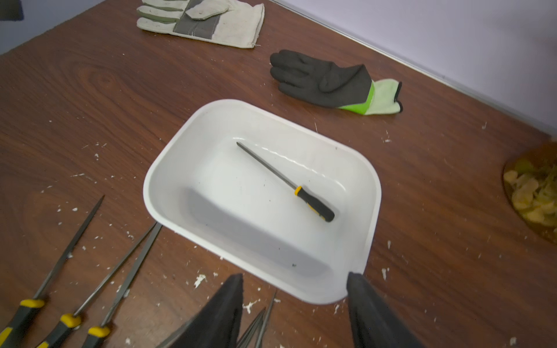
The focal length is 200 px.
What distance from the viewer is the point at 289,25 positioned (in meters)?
0.47

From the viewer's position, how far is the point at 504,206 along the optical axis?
0.30 m

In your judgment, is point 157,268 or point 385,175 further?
point 385,175

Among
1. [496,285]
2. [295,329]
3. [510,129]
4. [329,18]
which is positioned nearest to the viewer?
[295,329]

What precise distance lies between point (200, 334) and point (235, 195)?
222mm

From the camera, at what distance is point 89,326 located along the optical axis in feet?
0.70

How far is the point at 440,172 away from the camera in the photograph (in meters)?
0.32

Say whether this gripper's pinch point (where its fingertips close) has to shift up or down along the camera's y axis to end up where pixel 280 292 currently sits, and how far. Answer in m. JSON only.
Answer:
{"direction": "down", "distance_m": 0.082}

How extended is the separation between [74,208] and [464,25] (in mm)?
671

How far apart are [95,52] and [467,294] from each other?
0.74 meters

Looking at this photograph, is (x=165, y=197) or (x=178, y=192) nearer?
(x=165, y=197)

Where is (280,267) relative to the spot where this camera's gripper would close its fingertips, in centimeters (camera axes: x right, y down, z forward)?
(-0.8, 5.6, 14.5)

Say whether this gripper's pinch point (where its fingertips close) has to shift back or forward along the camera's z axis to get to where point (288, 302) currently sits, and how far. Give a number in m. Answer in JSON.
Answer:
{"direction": "forward", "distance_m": 0.137}

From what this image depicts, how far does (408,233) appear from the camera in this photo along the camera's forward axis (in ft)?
0.90

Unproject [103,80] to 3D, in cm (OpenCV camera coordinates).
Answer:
(-34.7, -16.6, 36.9)

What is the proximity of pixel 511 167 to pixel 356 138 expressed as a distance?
247 mm

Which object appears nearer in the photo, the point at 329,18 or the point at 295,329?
the point at 295,329

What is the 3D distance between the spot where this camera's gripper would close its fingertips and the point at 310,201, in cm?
17.3

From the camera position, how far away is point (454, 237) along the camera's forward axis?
0.28 metres

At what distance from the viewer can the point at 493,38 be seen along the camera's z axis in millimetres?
333

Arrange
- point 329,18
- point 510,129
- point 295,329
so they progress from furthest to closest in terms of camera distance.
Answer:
point 329,18, point 510,129, point 295,329

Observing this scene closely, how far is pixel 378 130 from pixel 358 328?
0.34 meters

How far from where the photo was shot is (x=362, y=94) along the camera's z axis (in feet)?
1.18

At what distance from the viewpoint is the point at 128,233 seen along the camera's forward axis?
256 millimetres

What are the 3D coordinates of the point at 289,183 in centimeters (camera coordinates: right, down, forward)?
(0.5, 1.2, 28.7)

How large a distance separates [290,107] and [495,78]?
0.39 metres

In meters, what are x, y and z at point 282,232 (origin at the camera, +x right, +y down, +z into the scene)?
(-0.005, 0.073, 0.261)
